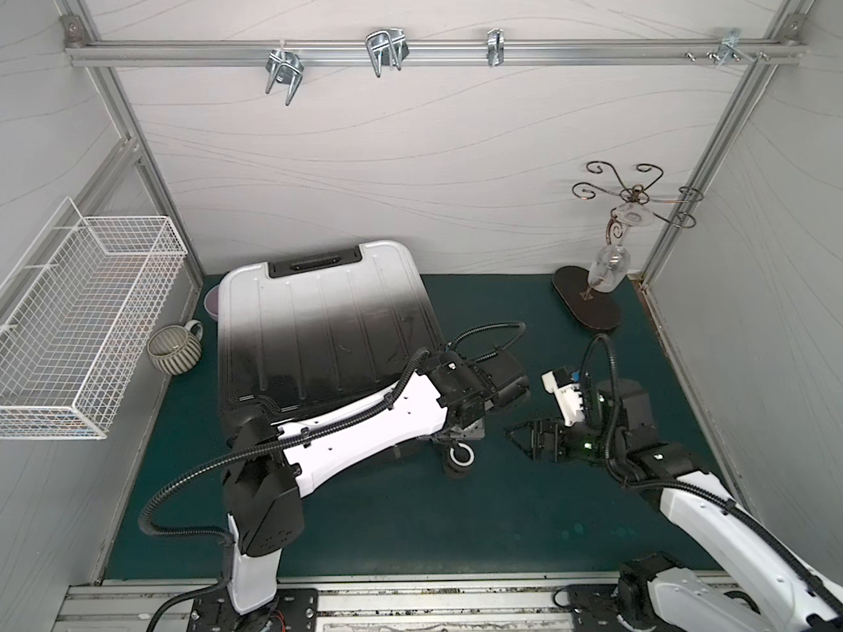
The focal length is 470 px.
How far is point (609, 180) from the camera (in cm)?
100.0
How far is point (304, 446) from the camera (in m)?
0.465
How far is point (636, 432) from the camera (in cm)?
63.3
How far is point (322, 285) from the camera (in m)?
0.912
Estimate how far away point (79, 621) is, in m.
0.756
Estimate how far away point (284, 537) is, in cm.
47.7
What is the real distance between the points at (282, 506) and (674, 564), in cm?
57.0
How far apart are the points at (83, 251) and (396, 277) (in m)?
0.532
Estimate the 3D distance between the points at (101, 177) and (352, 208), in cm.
49.7
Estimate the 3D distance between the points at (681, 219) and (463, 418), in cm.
89.3
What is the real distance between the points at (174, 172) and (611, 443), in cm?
100.3
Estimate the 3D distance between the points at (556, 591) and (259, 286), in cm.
74.9
